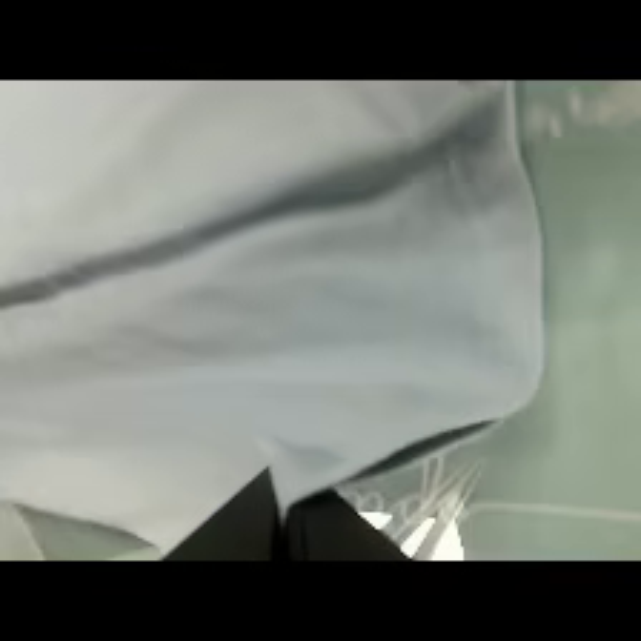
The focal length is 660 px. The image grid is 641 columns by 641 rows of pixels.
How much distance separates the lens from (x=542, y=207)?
0.19 metres

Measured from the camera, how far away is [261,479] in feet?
0.60

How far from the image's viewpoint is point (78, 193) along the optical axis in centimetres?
32.0

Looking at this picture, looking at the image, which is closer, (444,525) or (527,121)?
(527,121)

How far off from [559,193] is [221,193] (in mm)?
127

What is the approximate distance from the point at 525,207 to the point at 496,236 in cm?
1.3

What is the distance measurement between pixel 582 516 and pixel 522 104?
0.14m

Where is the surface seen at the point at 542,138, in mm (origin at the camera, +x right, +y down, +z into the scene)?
(74, -61, 185)

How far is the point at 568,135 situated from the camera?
0.18 metres

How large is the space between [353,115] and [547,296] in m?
0.09

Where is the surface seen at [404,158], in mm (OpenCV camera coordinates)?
(41, -64, 213)

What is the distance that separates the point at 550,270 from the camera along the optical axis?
198 mm

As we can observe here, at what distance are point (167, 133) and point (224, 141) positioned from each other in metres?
0.03

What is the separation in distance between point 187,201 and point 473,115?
0.12m

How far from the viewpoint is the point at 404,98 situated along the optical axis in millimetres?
204

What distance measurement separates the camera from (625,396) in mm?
199

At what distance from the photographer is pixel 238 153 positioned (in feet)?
0.82

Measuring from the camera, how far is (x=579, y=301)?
19.6cm

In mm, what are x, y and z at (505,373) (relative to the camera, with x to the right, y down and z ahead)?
(77, 6, 222)

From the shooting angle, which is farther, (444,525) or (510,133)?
(444,525)
